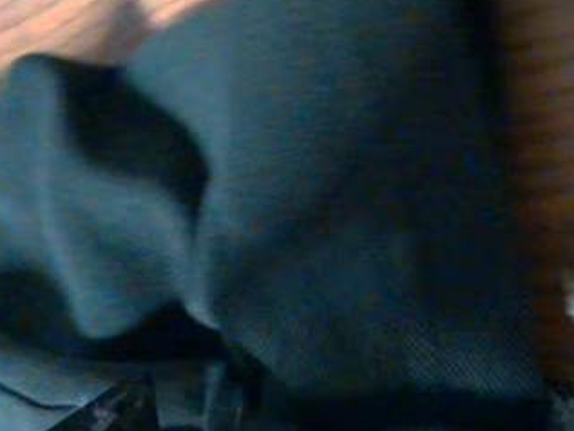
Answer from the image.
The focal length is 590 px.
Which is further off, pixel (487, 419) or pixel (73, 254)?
Pixel (73, 254).
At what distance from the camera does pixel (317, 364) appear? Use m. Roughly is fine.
0.09 metres.
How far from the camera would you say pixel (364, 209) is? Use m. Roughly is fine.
0.09 metres.
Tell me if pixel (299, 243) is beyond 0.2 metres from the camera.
No.
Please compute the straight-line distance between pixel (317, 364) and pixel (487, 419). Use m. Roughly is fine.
0.03 metres.
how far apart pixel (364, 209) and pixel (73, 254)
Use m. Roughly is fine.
0.07 metres.
